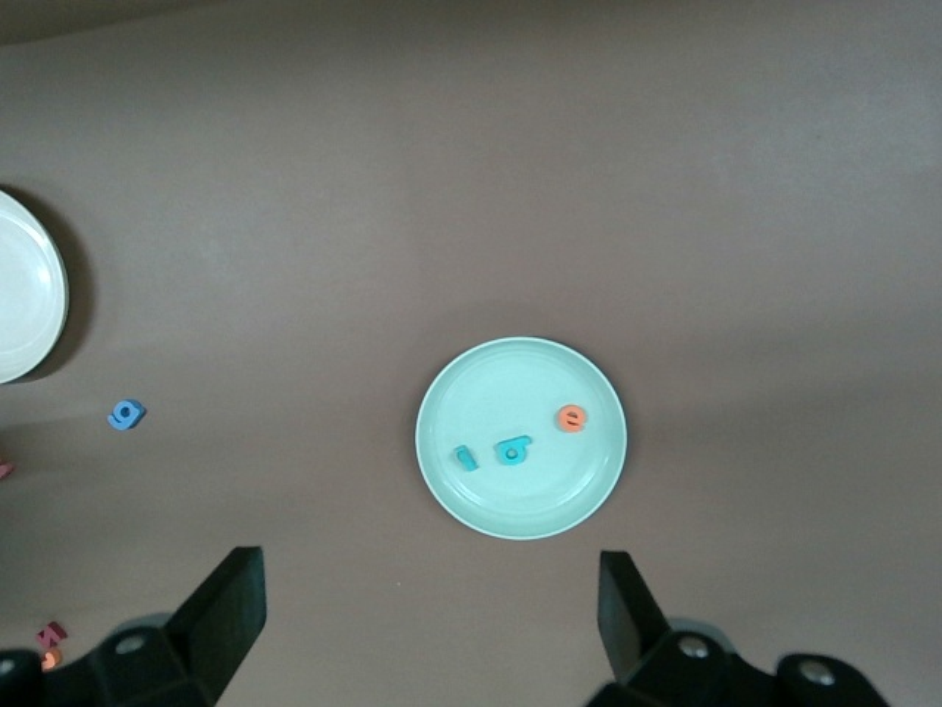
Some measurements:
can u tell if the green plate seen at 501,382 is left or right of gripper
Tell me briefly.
Right, that's it.

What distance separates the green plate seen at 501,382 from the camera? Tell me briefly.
Estimated at 54.9 centimetres.

